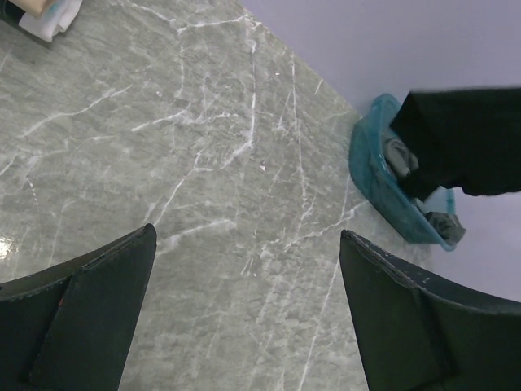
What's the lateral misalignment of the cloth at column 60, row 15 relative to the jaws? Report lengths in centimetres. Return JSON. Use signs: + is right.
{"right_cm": -18.9}
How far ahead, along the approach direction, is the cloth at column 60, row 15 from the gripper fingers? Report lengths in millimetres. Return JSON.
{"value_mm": 245}
